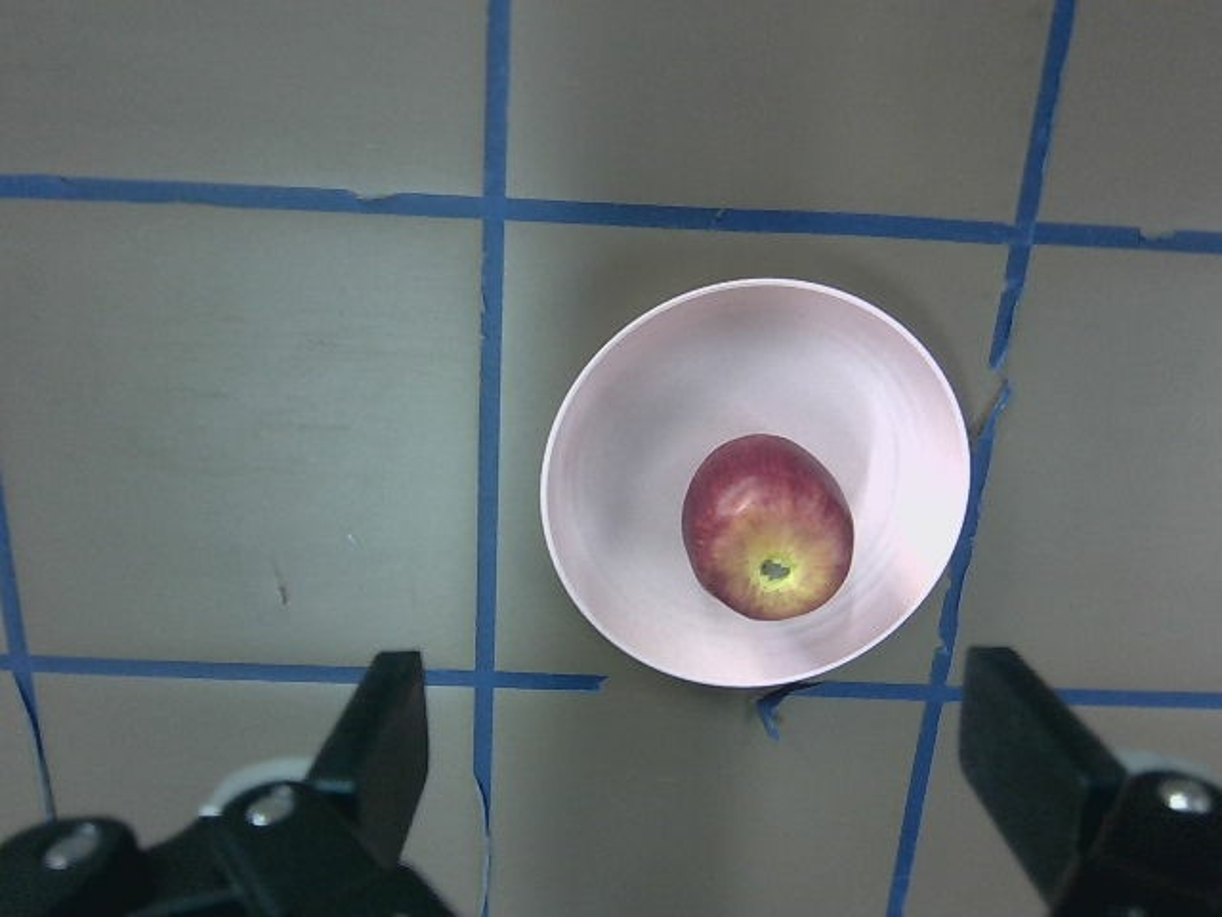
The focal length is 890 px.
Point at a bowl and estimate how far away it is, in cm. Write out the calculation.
Pixel: (799, 362)
Edges: (541, 483), (969, 483)
Apparent span = 969 − 541 = 428 px
Actual span ≈ 19.6 cm
Depth = focal length × actual span ÷ apparent span = 890 × 19.6 ÷ 428 = 40.8 cm
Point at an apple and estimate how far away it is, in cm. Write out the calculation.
Pixel: (766, 511)
Edges: (737, 438), (795, 614)
Apparent span = √((795 − 737)² + (614 − 438)²) = 185 px
Actual span ≈ 8.0 cm
Depth = focal length × actual span ÷ apparent span = 890 × 8.0 ÷ 185 = 38.5 cm
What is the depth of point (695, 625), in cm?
44.4
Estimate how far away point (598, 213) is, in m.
0.396
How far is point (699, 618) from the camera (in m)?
0.445
